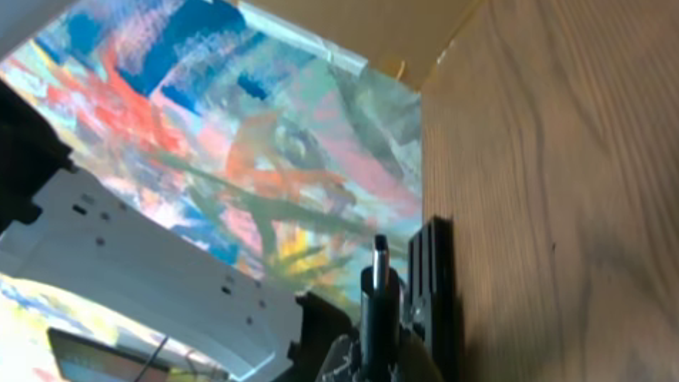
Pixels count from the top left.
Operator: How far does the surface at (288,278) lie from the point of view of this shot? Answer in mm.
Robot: Estimated at 1358 mm.
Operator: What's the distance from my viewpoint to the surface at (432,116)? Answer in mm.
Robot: It's about 706 mm away.
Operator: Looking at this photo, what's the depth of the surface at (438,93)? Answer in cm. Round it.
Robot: Its depth is about 72 cm.
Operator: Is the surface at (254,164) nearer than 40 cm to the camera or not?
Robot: no
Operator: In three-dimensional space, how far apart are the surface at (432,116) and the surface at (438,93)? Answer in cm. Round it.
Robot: 4 cm or so.
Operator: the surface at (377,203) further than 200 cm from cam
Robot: no
